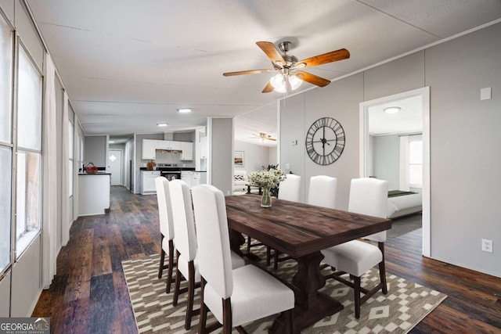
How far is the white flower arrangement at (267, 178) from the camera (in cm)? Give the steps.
Edge pixels: (248, 180), (286, 177)
Actual size: about 36.0 cm
Apparent size = sqrt((286 - 248)^2 + (180 - 177)^2) = 38 px
Focal length: about 240 px
Depth = focal length * actual size / apparent size = 240 * 36.0 / 38 = 227.4 cm
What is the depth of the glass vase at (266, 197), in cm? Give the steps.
Edge pixels: (267, 186), (265, 207)
Actual size: about 21.2 cm
Apparent size = sqrt((267 - 265)^2 + (207 - 186)^2) = 21 px
Depth = focal length * actual size / apparent size = 240 * 21.2 / 21 = 242.3 cm
